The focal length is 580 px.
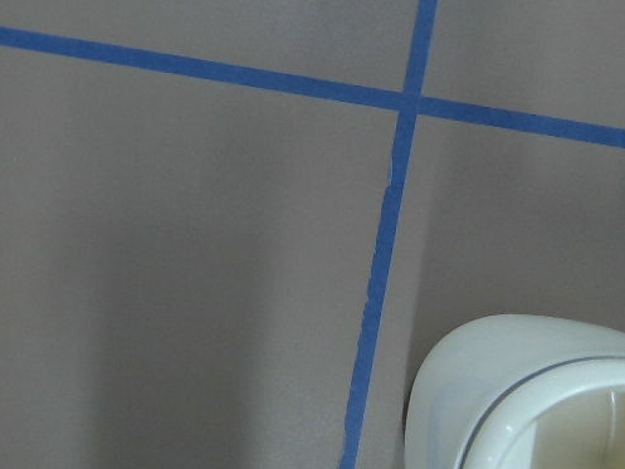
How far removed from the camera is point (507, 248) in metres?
0.319

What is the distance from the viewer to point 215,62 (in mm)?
316

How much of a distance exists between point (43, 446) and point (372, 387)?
187 millimetres

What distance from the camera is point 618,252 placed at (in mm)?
319

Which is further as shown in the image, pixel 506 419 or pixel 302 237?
pixel 302 237

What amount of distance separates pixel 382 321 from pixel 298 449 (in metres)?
0.085

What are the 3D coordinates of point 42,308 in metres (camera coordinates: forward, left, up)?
(0.321, 0.150, -0.041)

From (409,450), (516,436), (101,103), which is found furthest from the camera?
(101,103)

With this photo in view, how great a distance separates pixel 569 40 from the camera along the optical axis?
12.41 inches

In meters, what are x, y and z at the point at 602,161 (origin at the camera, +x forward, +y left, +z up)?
(0.317, -0.158, 0.040)

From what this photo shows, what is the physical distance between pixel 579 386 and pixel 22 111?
301mm

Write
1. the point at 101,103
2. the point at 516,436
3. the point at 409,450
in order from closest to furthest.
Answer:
the point at 516,436
the point at 409,450
the point at 101,103

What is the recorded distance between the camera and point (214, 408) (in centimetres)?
32.2

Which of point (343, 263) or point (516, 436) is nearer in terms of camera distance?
point (516, 436)

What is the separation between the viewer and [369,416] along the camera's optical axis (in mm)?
322

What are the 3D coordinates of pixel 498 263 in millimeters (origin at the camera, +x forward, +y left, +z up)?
(319, -102, -16)

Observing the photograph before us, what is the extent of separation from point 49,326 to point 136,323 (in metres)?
0.048

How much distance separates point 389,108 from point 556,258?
12.3cm

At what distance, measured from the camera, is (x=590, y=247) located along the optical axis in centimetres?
31.9

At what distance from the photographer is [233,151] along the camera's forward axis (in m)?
0.318

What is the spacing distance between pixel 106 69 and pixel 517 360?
9.99 inches

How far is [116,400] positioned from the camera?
1.058 ft

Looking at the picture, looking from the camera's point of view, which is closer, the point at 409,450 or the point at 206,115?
the point at 409,450
